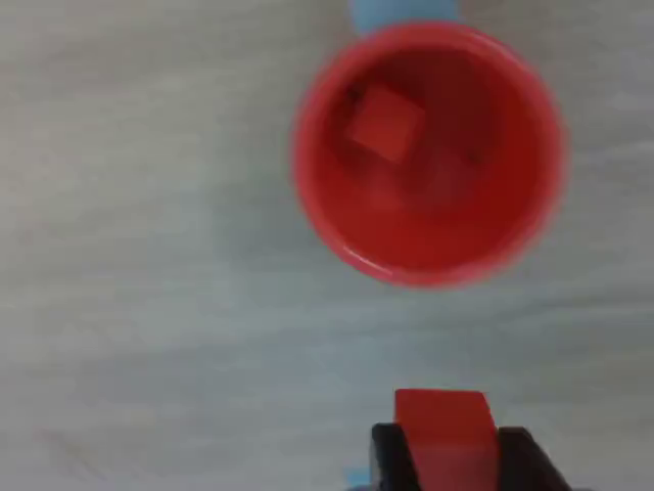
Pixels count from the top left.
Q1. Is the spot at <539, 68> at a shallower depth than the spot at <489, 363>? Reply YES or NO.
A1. YES

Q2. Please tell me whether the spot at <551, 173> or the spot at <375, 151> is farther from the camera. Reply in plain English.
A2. The spot at <375, 151> is the more distant one.

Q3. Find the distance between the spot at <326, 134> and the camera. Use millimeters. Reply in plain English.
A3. Roughly 242 mm.

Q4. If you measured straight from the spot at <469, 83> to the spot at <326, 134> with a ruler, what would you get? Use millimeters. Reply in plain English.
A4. roughly 74 mm

